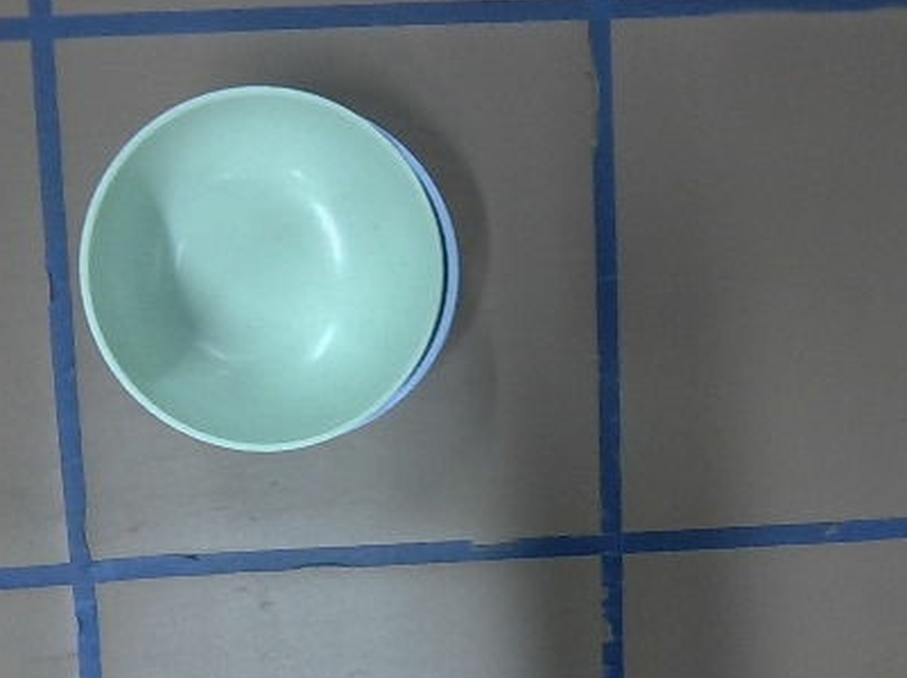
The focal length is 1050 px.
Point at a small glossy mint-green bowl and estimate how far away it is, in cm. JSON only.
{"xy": [263, 254], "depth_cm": 45.0}
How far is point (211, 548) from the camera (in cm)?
47.8
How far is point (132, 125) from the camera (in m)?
0.46
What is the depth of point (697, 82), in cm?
46.3
